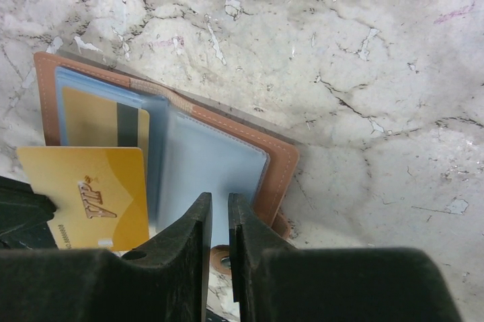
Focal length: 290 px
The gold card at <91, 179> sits 67 millimetres from the gripper's fingertips.
